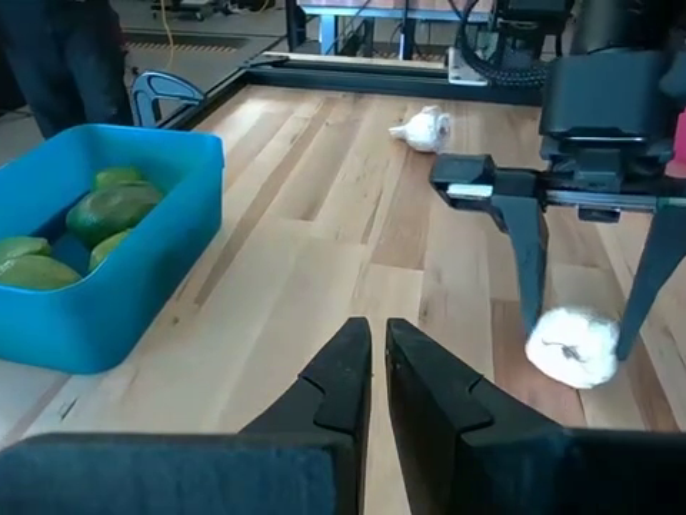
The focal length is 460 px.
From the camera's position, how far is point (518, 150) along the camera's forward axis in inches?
19.15

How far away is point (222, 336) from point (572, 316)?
7.47 inches

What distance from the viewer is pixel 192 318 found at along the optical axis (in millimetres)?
282

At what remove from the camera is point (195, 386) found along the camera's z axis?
0.793ft

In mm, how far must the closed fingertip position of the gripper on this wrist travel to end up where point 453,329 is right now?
179

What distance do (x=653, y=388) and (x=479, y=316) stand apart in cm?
9.7

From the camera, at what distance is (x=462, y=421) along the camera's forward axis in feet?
0.198

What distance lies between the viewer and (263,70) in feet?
2.150

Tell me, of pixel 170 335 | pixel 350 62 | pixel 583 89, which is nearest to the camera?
pixel 583 89

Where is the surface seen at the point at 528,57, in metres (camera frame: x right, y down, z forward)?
(0.232, -0.250, 0.581)

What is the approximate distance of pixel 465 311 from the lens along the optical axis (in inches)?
11.47

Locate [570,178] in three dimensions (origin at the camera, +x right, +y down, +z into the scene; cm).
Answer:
(11.8, -4.1, 24.0)

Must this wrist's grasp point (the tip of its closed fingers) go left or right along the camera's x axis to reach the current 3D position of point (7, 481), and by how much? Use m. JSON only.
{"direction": "left", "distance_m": 0.035}

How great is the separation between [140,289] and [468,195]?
19.2cm

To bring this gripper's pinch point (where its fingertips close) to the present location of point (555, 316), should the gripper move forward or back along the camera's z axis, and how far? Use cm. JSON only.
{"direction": "forward", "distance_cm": 12.2}

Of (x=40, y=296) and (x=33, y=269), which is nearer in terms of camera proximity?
(x=40, y=296)

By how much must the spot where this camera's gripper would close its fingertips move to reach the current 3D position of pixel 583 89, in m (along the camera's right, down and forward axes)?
(0.095, -0.093, 0.091)

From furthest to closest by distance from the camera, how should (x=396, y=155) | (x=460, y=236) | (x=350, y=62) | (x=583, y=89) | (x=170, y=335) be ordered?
(x=350, y=62)
(x=396, y=155)
(x=460, y=236)
(x=170, y=335)
(x=583, y=89)

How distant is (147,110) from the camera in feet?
1.851

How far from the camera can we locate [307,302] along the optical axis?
296mm

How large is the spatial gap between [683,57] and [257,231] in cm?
27.5

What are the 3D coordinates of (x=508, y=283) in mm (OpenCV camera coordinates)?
(111, 18, 313)

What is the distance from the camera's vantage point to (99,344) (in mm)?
235

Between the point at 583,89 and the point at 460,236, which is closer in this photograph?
the point at 583,89

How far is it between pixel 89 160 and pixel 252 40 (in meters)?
4.416

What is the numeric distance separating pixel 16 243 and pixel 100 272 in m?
0.097

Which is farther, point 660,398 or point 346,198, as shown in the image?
point 346,198
